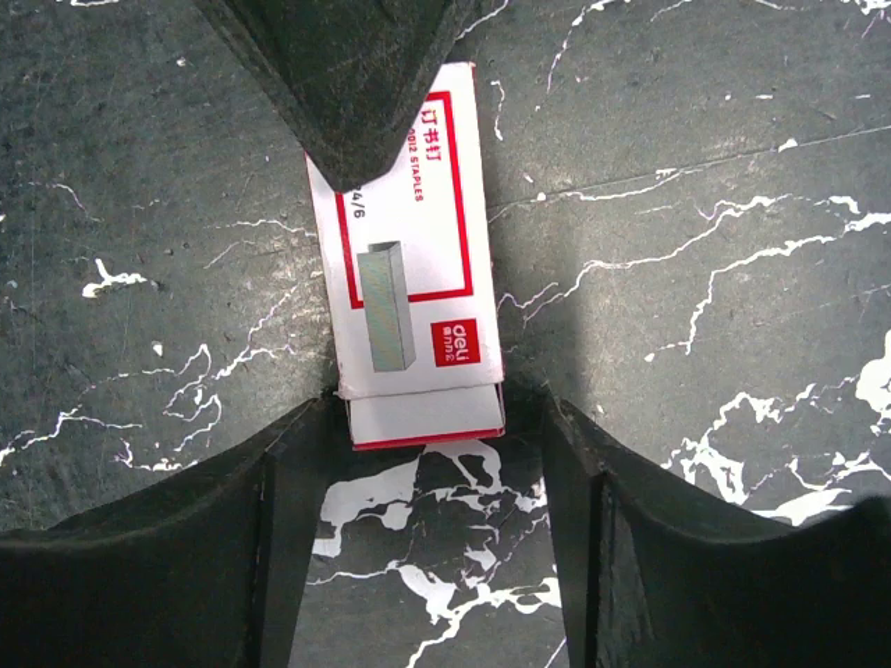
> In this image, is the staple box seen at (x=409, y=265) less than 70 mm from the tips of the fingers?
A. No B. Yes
B
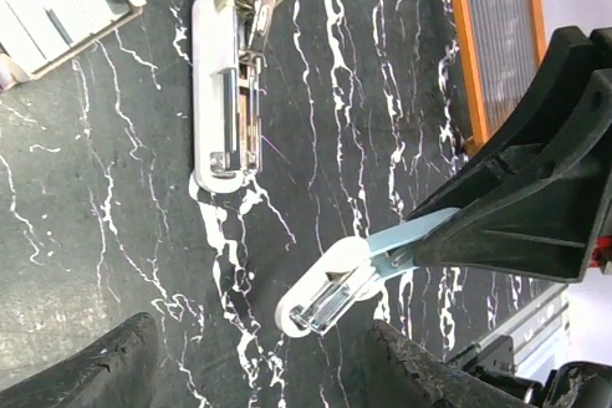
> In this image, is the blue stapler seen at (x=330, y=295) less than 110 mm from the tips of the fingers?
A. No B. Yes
A
